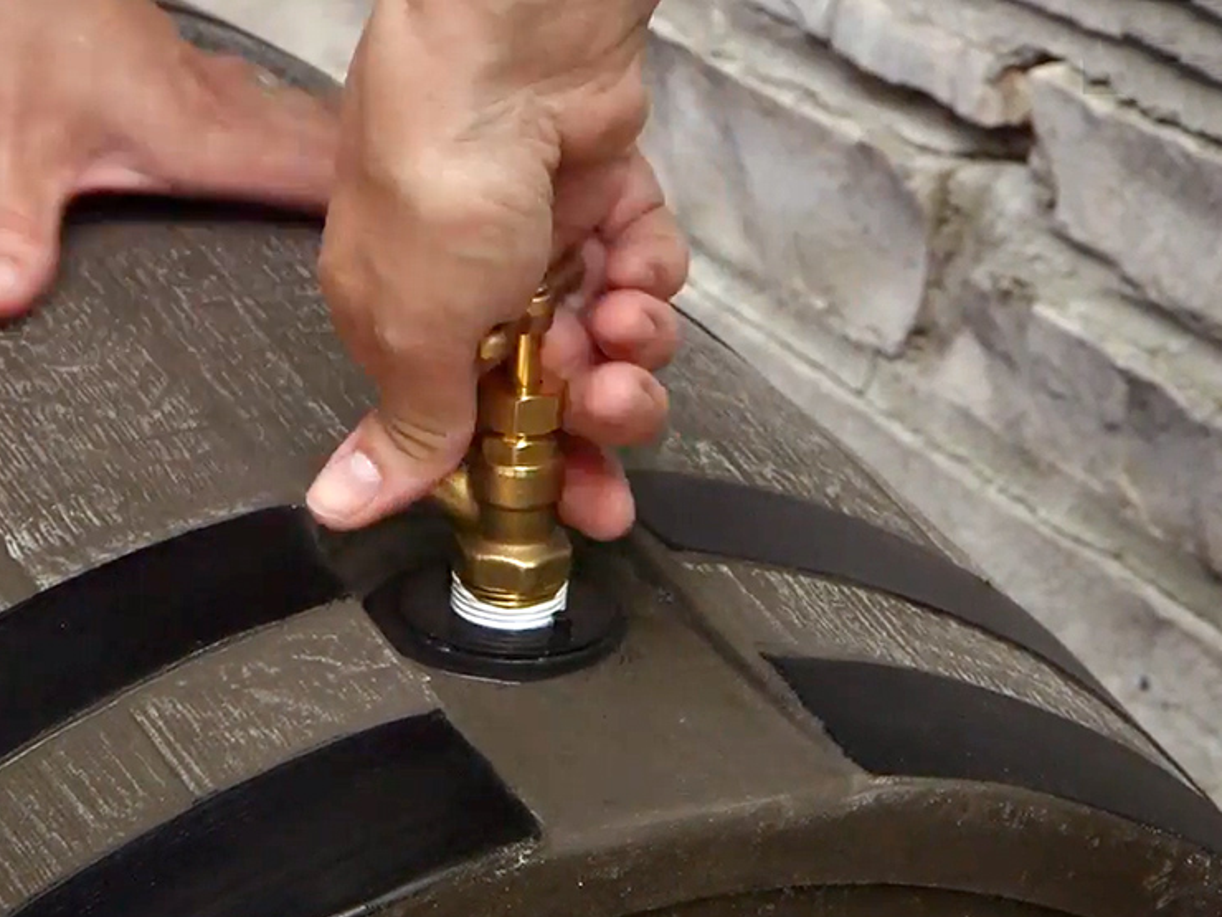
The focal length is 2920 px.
Q: the black rubber washer located at column 486, row 646 vs point column 1044, row 403, which is further away
A: Point column 1044, row 403
Q: is point column 1173, row 451 closer than 1500 mm to the camera
(Y/N)
A: Y
Q: Quick one: depth of the brass nut located at column 516, row 569?
A: 724 mm
Q: What distance is point column 416, row 635 from the camera at?
A: 726 mm
Q: I'm checking: point column 738, row 587 further than 2000 mm from the camera? (Y/N)
A: N
Q: I need the actual distance from the brass nut located at column 516, row 569 to the black rubber washer located at column 486, row 646, not the on-screen one.
A: 21 mm
Q: How far is point column 1173, row 451 from point column 738, row 587?
A: 276 mm
